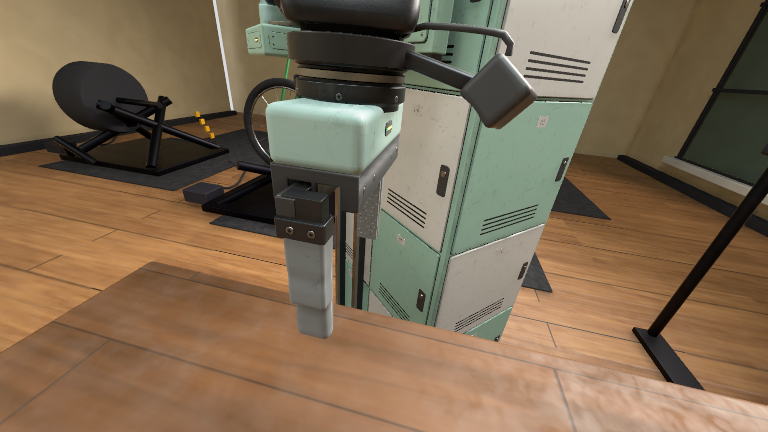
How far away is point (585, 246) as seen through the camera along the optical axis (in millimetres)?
2232

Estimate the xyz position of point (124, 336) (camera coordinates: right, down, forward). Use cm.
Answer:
(-34.0, 15.8, 36.6)

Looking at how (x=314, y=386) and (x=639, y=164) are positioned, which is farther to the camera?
(x=639, y=164)

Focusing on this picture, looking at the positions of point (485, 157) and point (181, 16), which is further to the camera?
point (181, 16)

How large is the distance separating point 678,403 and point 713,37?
592.3 cm

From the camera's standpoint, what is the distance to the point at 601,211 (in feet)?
9.35

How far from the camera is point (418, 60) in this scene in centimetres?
13.9

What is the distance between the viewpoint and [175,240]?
188.7 centimetres

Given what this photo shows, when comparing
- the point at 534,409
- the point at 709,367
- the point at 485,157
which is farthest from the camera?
the point at 709,367

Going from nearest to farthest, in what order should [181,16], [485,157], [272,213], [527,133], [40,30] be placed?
[485,157] < [527,133] < [272,213] < [40,30] < [181,16]

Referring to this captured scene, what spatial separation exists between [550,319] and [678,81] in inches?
202.79

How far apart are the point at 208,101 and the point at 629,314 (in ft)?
22.61

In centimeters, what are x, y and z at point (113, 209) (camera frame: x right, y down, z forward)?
(-211.5, -5.1, 218.5)

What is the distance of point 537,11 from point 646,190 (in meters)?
4.53

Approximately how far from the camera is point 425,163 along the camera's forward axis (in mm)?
555

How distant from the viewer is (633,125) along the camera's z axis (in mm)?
4926

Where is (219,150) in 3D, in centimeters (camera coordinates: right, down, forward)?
(-205.5, -81.8, 349.1)

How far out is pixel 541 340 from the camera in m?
1.38

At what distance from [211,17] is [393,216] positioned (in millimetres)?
6792

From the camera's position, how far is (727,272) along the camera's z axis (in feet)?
6.74

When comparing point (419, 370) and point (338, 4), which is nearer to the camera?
point (338, 4)

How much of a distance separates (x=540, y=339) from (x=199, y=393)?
1516 mm

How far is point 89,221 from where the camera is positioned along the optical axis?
79.20 inches
